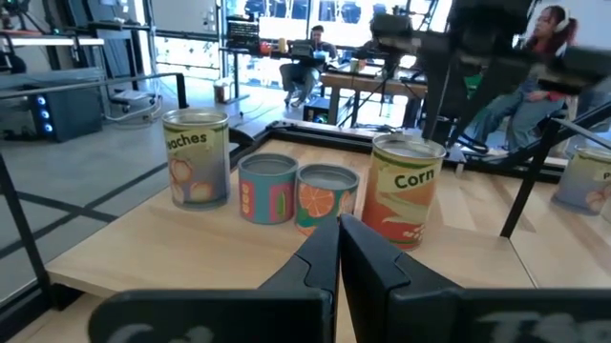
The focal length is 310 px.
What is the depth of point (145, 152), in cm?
258.1
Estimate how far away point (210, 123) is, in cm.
31.1
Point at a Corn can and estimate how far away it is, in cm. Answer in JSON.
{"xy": [406, 199], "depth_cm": 26.7}
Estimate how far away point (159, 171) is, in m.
2.277
